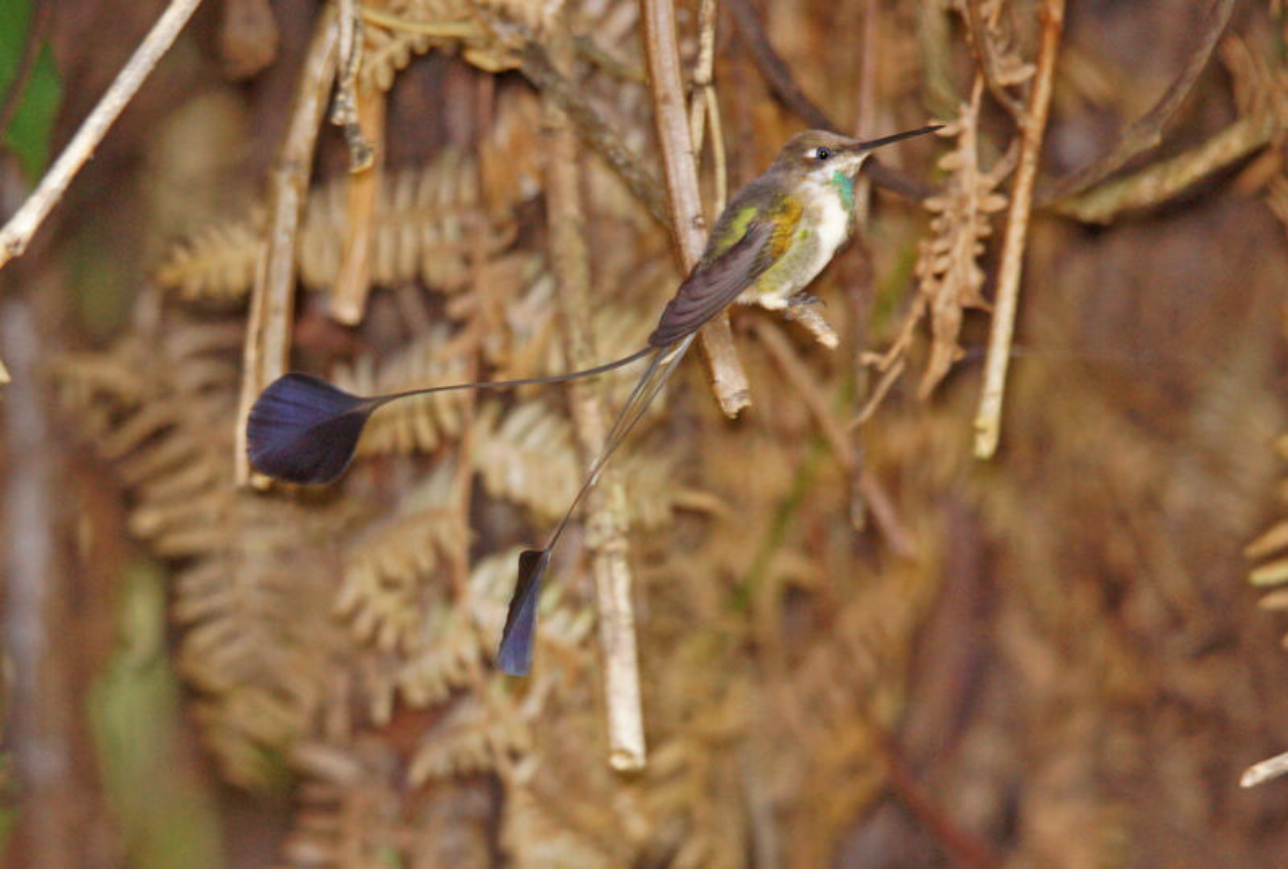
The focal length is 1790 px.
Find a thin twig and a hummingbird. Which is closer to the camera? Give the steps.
Thin twig: at (591, 440), depth ≈ 42.8 cm
Hummingbird: at (725, 275), depth ≈ 34.6 cm
Compare the depths: 34.6 < 42.8
Closer to the camera: hummingbird
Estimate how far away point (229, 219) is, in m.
0.482
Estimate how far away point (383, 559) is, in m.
0.485
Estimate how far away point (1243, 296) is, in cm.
57.9
